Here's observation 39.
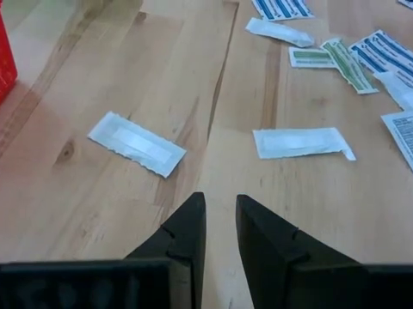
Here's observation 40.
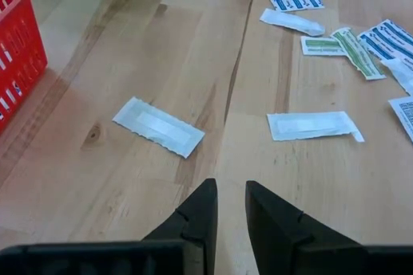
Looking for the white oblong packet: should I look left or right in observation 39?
Left.
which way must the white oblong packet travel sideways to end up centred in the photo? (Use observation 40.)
Right.
